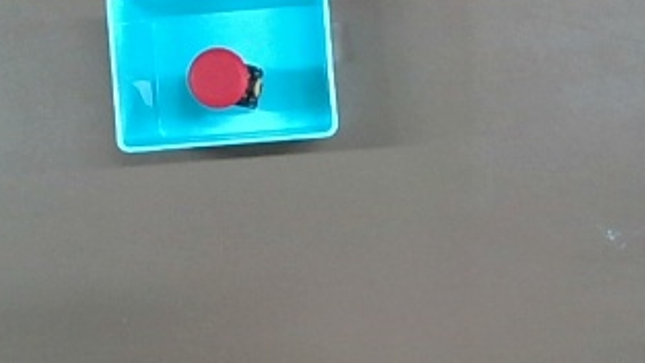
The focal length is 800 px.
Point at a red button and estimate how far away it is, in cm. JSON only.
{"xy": [221, 77], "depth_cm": 50.7}
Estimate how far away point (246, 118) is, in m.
0.58
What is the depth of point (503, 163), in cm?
58.2
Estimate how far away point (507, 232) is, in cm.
58.1
